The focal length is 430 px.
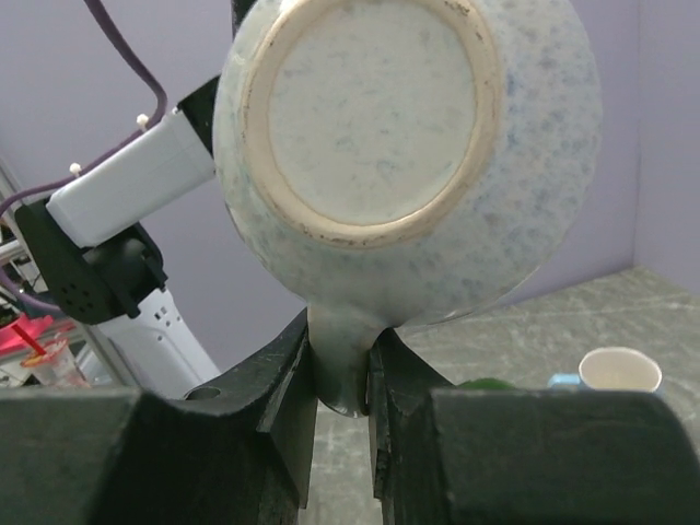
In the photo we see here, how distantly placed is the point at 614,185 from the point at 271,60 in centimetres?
87.5

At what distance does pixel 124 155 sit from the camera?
339mm

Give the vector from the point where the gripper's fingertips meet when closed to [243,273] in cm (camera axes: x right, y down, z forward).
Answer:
(-19.8, 0.6, 61.5)

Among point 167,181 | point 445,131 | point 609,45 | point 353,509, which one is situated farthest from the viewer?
point 609,45

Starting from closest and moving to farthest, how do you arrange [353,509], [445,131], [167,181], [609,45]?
[445,131] → [167,181] → [353,509] → [609,45]

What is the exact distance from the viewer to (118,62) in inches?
24.00

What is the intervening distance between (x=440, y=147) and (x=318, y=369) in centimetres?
6.4

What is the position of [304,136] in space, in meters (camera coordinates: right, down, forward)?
(-0.010, -0.023, 0.079)

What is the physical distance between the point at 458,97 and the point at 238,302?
2.488 ft

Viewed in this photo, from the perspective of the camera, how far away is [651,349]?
64.9cm

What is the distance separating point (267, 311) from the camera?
2.633ft

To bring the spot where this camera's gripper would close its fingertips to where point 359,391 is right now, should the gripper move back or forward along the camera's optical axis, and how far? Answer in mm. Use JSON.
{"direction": "back", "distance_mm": 40}

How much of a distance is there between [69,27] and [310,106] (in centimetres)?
69.8

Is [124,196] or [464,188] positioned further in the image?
[124,196]

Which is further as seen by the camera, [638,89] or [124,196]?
[638,89]

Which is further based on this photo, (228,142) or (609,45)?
(609,45)

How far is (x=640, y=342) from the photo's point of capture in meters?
0.665

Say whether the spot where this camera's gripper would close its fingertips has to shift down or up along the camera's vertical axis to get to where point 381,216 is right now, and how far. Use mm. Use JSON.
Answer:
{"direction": "up", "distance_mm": 26}

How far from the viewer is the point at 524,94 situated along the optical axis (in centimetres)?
7.5

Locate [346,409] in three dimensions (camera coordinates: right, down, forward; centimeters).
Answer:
(-0.3, 3.9, 11.2)

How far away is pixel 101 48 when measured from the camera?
59.8cm

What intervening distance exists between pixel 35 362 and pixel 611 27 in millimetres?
1200

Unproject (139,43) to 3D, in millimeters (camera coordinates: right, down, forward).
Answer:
(-311, -309, 606)

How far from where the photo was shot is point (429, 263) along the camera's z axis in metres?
0.081

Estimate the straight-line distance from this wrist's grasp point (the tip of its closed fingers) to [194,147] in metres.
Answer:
0.228

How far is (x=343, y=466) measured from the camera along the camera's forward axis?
0.610 m

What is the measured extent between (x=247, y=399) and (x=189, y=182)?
301 millimetres
